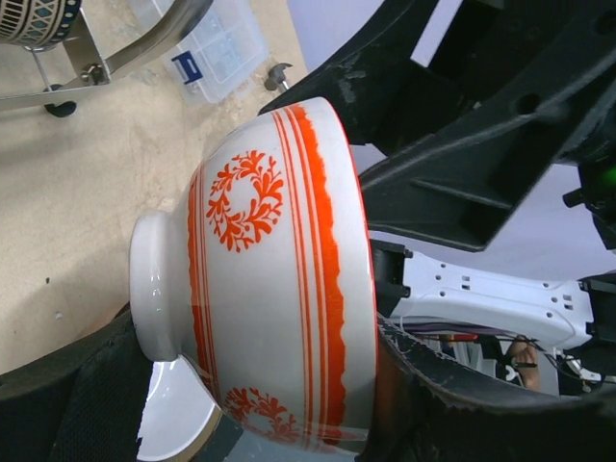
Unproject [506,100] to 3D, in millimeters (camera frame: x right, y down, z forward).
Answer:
(71, -47, 154)

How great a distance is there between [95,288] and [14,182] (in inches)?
3.75

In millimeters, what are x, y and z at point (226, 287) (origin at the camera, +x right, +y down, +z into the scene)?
(-20, 14, 100)

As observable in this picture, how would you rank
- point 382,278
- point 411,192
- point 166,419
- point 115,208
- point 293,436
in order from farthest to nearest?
point 382,278
point 115,208
point 166,419
point 411,192
point 293,436

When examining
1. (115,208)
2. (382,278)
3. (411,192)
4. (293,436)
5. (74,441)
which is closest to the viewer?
(74,441)

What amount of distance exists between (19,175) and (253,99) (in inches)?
12.49

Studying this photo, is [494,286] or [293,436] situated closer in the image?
[293,436]

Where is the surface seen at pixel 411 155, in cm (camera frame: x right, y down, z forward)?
(3.7, -2.8, 15.5)

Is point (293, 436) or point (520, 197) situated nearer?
point (293, 436)

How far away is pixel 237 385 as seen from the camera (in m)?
0.104

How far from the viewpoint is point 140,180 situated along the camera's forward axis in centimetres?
35.8

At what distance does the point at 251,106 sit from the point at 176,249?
1.462ft

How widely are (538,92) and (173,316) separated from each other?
0.468ft

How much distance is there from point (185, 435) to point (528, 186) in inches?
10.89

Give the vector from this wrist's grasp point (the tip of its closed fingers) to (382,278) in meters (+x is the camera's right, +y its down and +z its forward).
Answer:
(0.097, 0.024, 0.300)

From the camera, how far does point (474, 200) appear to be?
0.573 feet

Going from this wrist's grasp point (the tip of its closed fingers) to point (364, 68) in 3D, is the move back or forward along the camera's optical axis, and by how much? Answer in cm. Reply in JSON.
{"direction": "forward", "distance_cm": 5.8}

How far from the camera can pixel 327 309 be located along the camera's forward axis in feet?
0.311

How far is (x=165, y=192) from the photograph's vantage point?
38.2cm

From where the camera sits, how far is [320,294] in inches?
3.73

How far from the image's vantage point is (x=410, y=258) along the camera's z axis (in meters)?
0.462

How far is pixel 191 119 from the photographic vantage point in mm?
424

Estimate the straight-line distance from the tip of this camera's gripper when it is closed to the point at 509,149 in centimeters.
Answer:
11.8

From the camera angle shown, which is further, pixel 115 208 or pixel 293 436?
pixel 115 208

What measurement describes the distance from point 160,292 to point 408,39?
17.1 centimetres

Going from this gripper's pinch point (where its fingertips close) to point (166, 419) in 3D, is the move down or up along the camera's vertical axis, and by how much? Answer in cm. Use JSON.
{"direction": "down", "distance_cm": 11.6}

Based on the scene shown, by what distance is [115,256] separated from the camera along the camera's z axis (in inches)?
12.88
